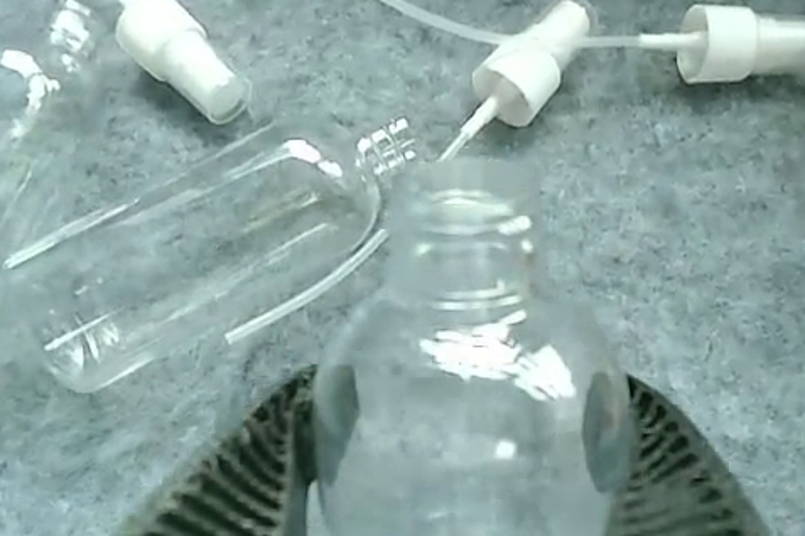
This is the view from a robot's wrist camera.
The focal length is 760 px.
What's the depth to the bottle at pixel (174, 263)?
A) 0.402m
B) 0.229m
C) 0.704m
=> B
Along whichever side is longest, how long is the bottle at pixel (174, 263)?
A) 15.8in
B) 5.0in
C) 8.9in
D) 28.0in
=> B
